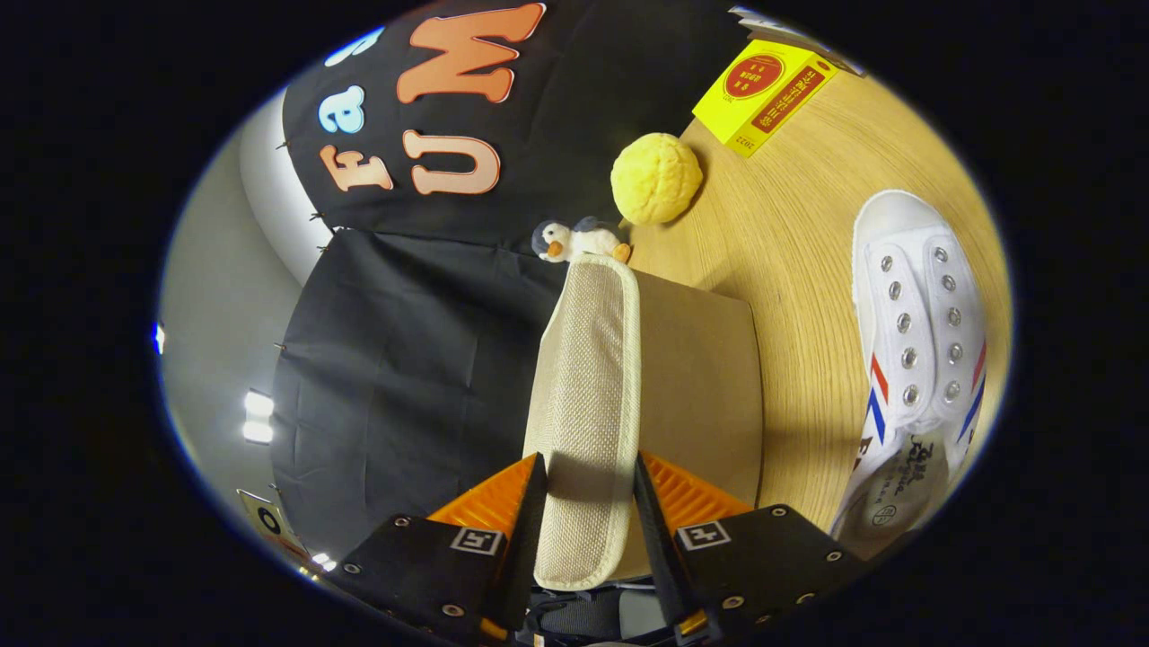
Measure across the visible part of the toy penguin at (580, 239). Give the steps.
Physical size ~ 18.6 cm
Opposite edges: (531, 238), (618, 240)
Size in the image = sqrt((618 - 531)**2 + (240 - 238)**2) = 87 px
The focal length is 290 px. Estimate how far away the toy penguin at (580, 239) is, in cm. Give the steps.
Distance = focal length * physical size / size in the image = 290 * 18.6 / 87 = 62.0 cm
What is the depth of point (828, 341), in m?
0.16
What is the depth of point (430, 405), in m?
0.90
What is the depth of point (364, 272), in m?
0.97
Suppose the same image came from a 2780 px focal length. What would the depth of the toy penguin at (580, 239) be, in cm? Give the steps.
Distance = focal length * physical size / size in the image = 2780 * 18.6 / 87 = 594.3 cm
